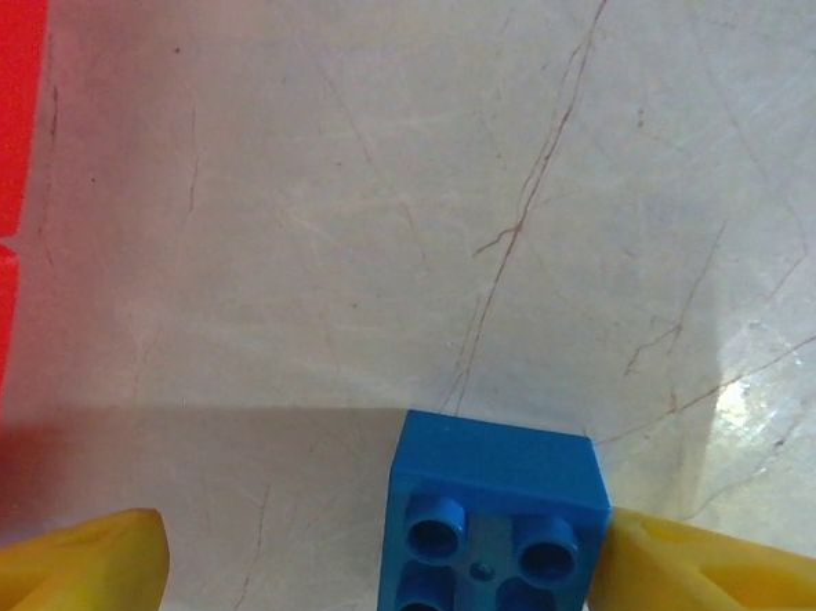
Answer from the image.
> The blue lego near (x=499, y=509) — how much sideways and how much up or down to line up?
0.7 inches to the right / 0.6 inches up.
